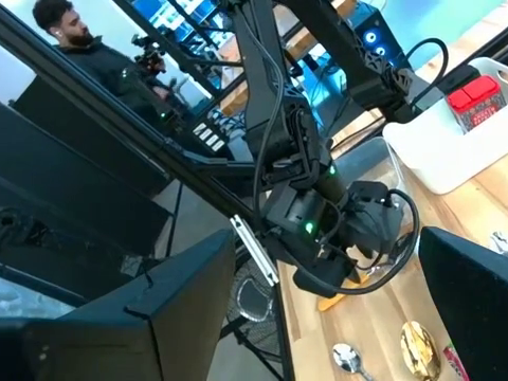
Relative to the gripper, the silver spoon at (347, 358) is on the right.
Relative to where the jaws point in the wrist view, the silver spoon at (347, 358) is 30.8 cm down.
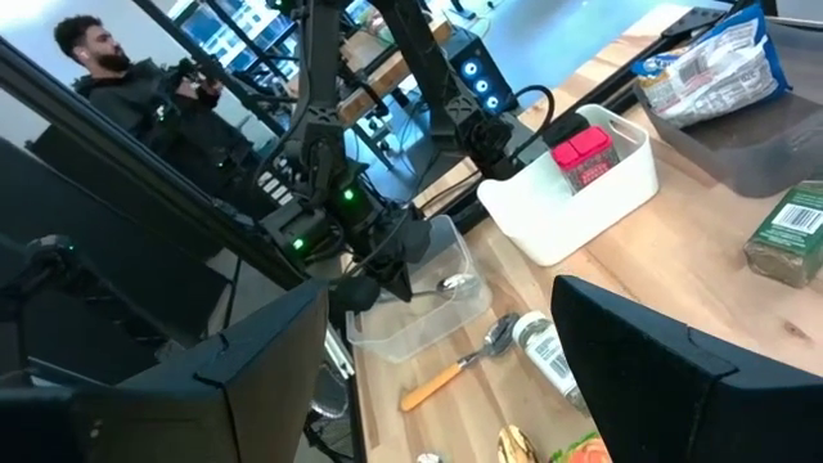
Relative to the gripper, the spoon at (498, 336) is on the right.
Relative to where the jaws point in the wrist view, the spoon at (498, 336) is 24.1 cm down.
